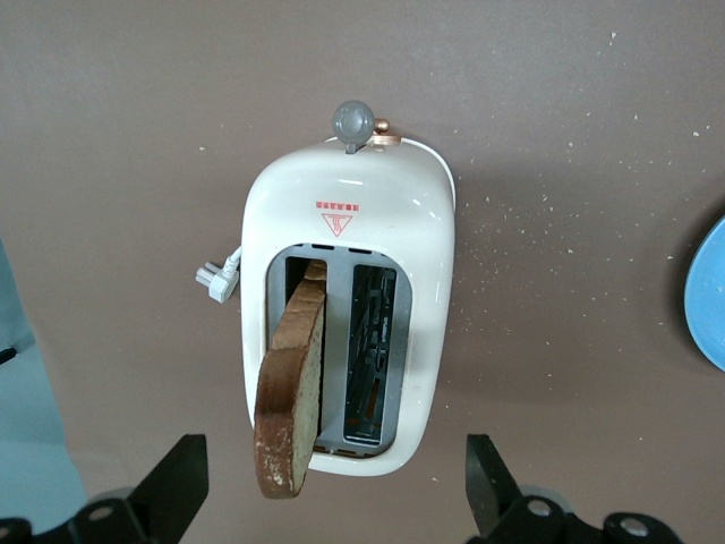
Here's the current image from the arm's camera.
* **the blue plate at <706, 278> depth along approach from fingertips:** 0.210m
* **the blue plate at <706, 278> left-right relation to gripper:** right
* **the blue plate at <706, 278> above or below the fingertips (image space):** above
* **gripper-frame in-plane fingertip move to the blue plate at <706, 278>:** 0.299m to the right, 0.043m up
